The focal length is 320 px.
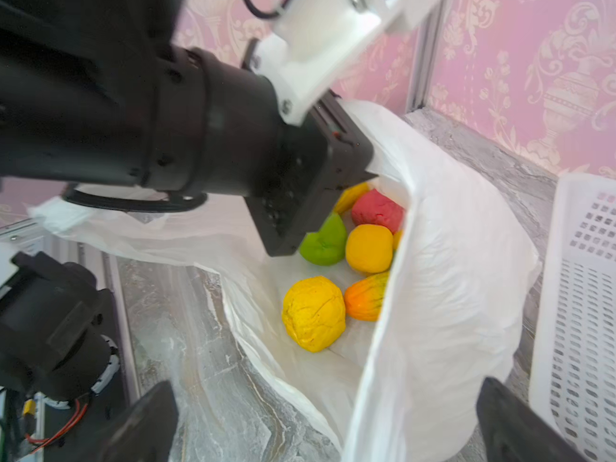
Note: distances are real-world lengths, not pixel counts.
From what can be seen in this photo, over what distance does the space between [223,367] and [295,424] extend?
97 mm

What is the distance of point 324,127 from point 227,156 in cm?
4.2

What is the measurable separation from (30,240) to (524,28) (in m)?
0.88

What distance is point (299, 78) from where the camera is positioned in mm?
134

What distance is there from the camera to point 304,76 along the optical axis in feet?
0.44

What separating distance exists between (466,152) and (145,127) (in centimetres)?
64.6

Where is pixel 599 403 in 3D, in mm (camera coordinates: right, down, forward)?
(291, 160, 309)

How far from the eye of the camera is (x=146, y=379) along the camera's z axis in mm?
358

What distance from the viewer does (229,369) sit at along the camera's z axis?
359 millimetres

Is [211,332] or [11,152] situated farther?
[211,332]

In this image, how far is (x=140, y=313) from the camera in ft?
1.35

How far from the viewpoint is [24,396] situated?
1.149 feet

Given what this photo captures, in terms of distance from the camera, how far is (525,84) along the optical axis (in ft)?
1.88

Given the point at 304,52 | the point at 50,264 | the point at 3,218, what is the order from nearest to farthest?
1. the point at 304,52
2. the point at 50,264
3. the point at 3,218

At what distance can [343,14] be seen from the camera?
0.410 ft

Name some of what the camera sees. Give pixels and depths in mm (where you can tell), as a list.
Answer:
- fruit (313, 315): 331 mm
- round orange-yellow (370, 249): 385 mm
- pink-red (377, 209)

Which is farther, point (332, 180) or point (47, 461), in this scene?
point (47, 461)

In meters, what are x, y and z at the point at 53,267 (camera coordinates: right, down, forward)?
(-0.215, 0.028, 0.283)
